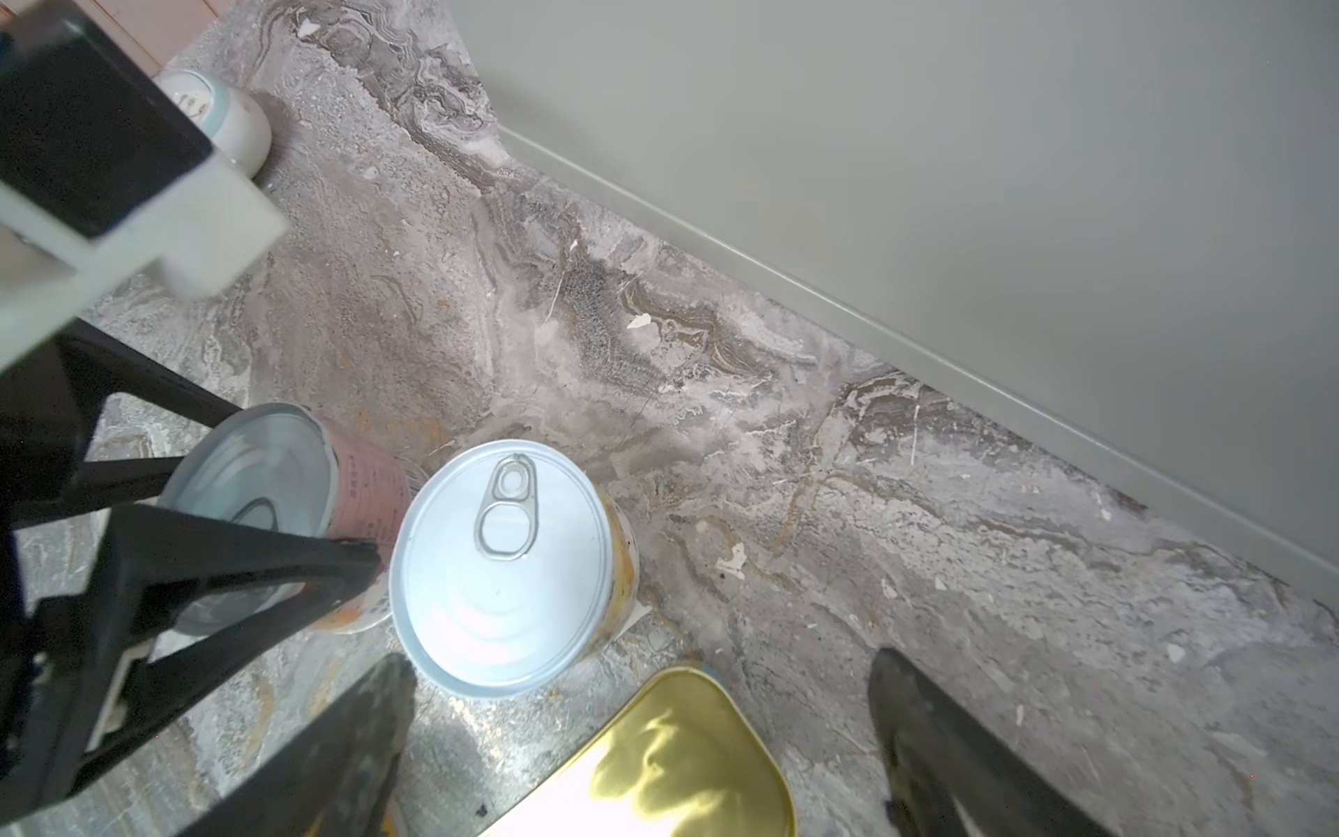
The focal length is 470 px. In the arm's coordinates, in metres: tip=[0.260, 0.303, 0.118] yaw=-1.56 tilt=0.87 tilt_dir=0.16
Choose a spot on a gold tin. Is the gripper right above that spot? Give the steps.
Gold tin: pixel (676, 771)
Where the gripper would land: (674, 643)
Gap right in the image ≈ 0.004 m
Gap up in the image ≈ -0.029 m
Image right, in the arm's axes = (cos(yaw), sin(yaw)) = (cos(-1.56), sin(-1.56)) = (0.011, -1.000)
Image up, in the arm's axes = (-sin(yaw), cos(yaw)) = (1.000, 0.011)
Move = gap right × image right + gap up × image up = 0.004 × (0.011, -1.000) + (-0.029) × (1.000, 0.011) = (-0.029, -0.004) m
Goal = tip + move = (0.260, 0.303) + (-0.029, -0.004) = (0.231, 0.299) m
Length of the move = √((-0.029)² + (-0.004)²) = 0.029 m
Lined up (within 0.02 m)? 0.029 ≥ 0.02, so no
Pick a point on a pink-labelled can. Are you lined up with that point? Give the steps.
Pink-labelled can: pixel (281, 472)
Where the gripper would land: (674, 643)
Gap right in the image ≈ -0.130 m
Gap up in the image ≈ 0.054 m
Image right, in the arm's axes = (cos(yaw), sin(yaw)) = (cos(-1.56), sin(-1.56)) = (0.011, -1.000)
Image up, in the arm's axes = (-sin(yaw), cos(yaw)) = (1.000, 0.011)
Move = gap right × image right + gap up × image up = -0.130 × (0.011, -1.000) + 0.054 × (1.000, 0.011) = (0.053, 0.131) m
Goal = tip + move = (0.260, 0.303) + (0.053, 0.131) = (0.313, 0.434) m
Length of the move = √(0.053² + 0.131²) = 0.141 m
Lined up (within 0.02 m)? 0.141 ≥ 0.02, so no
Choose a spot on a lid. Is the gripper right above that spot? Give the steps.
Lid: pixel (504, 547)
Where the gripper would land: (674, 643)
Gap right in the image ≈ -0.050 m
Gap up in the image ≈ 0.030 m
Image right, in the arm's axes = (cos(yaw), sin(yaw)) = (cos(-1.56), sin(-1.56)) = (0.011, -1.000)
Image up, in the arm's axes = (-sin(yaw), cos(yaw)) = (1.000, 0.011)
Move = gap right × image right + gap up × image up = -0.050 × (0.011, -1.000) + 0.030 × (1.000, 0.011) = (0.029, 0.050) m
Goal = tip + move = (0.260, 0.303) + (0.029, 0.050) = (0.289, 0.353) m
Length of the move = √(0.029² + 0.050²) = 0.058 m
Lined up (within 0.02 m)? 0.058 ≥ 0.02, so no
